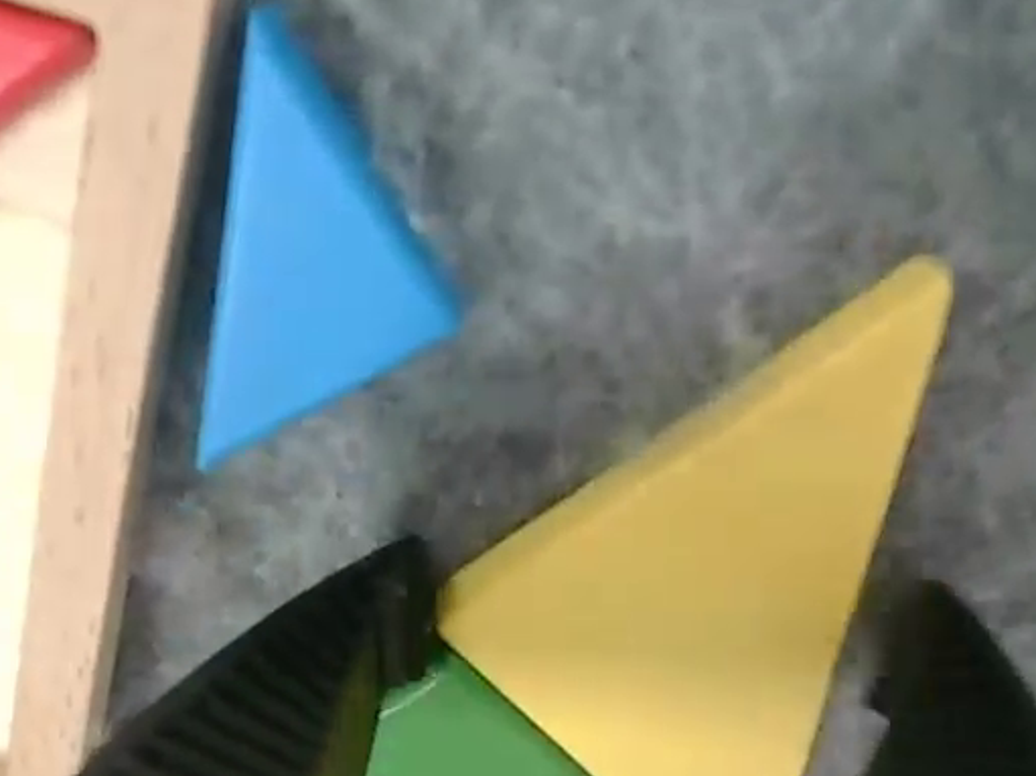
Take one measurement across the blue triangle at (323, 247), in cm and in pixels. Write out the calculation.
Real size ≈ 2.0 cm
Edge pixels: (224, 236), (429, 260)
Size in the image = √((429 - 224)² + (260 - 236)²) = 206 px
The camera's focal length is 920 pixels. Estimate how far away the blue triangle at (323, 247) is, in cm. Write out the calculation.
Depth = focal length × real size / size in the image = 920 × 2.0 / 206 = 8.9 cm
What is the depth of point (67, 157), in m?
0.093
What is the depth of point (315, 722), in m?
0.090
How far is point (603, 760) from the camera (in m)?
0.119
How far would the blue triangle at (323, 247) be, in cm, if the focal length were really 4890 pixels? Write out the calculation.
Depth = focal length × real size / size in the image = 4890 × 2.0 / 206 = 47.5 cm
